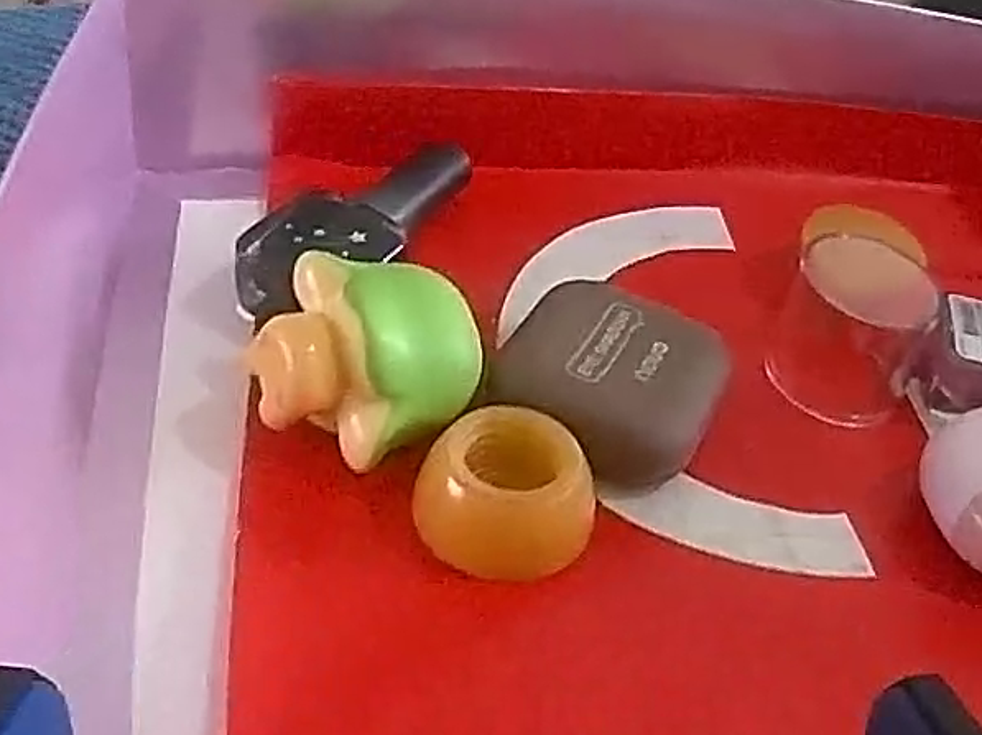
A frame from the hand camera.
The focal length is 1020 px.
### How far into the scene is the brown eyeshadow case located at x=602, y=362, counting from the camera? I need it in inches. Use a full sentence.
The brown eyeshadow case located at x=602, y=362 lies at roughly 8.8 in from the camera.

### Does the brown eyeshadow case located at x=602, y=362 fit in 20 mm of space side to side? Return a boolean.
False

